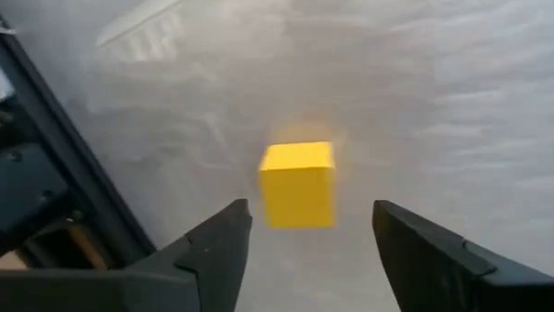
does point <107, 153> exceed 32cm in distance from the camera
nope
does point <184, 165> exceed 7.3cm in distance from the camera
yep
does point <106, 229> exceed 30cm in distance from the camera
nope
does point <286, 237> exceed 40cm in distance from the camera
nope
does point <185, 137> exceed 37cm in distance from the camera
nope
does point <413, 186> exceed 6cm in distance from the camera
yep
